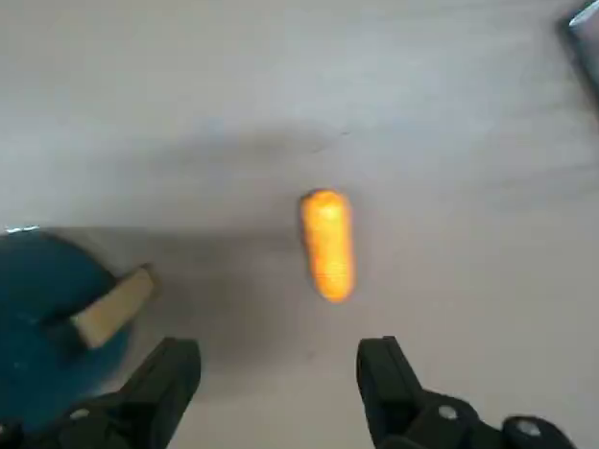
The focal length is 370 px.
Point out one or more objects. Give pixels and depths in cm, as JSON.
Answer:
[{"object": "corn", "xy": [327, 245], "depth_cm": 40.3}]

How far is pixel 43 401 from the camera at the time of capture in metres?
0.315

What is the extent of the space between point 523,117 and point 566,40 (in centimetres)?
8.4

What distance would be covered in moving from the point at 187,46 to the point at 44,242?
0.271m

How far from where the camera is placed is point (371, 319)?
1.545 feet

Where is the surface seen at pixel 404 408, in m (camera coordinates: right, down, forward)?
(0.028, 0.049, 0.097)

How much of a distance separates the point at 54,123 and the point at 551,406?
0.725 meters

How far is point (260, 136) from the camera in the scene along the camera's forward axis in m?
0.415

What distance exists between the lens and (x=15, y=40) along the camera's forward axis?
39.3 centimetres

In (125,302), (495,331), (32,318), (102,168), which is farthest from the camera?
(495,331)

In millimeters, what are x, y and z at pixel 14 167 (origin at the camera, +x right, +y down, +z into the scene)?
(-326, -65, 425)

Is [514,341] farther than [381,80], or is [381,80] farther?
[514,341]

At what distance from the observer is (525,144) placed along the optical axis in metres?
0.414

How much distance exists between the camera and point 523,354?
482mm

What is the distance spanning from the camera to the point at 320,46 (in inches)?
15.39

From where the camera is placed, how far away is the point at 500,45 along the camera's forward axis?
0.388m

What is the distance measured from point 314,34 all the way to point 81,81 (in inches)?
10.07

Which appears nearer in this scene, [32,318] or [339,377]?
[32,318]
